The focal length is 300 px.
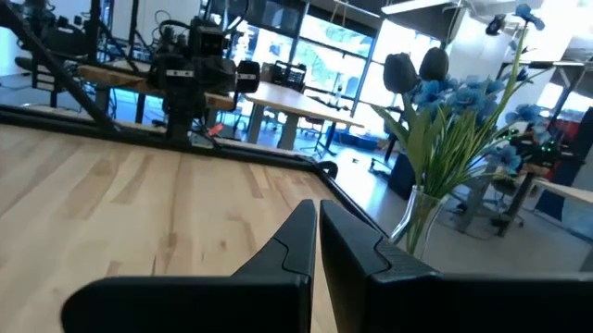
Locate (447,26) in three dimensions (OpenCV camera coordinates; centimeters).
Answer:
(244.5, -218.5, 476.4)

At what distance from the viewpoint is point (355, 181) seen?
364.2 centimetres

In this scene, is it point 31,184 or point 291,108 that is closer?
point 31,184

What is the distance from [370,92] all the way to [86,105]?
4.814 meters

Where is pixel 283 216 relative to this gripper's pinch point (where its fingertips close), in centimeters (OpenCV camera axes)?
(-3.1, 7.7, 42.7)

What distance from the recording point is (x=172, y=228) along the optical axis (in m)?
0.416

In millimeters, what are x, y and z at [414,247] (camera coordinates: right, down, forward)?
(165, 116, 414)

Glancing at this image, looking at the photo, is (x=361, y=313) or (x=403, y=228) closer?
(x=361, y=313)

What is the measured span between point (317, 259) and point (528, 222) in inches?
182.06

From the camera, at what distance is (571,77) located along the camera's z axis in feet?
11.769

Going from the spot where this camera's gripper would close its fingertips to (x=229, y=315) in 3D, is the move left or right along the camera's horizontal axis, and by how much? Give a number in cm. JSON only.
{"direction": "left", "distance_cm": 1.8}

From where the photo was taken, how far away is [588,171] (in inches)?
147.53

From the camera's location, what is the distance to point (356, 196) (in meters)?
3.163

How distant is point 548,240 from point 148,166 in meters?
4.345

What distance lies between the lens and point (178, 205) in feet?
1.573

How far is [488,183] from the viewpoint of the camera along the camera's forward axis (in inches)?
115.60

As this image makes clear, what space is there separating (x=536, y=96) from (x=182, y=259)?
461.0 centimetres

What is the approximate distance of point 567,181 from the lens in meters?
3.702

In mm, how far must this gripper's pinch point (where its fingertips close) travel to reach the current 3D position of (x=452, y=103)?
274

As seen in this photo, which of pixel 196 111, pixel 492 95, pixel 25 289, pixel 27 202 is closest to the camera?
pixel 25 289

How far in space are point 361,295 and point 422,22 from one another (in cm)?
554.4

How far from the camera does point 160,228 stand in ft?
1.342

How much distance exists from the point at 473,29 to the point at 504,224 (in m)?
3.054

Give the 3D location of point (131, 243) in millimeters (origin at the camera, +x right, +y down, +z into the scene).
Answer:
(-200, 99, 365)

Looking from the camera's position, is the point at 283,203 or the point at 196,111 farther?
the point at 196,111

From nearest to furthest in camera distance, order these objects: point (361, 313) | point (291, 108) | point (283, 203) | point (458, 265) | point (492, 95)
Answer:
1. point (361, 313)
2. point (492, 95)
3. point (283, 203)
4. point (291, 108)
5. point (458, 265)

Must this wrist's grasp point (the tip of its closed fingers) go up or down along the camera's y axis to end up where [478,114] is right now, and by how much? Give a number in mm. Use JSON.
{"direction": "up", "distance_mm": 71}
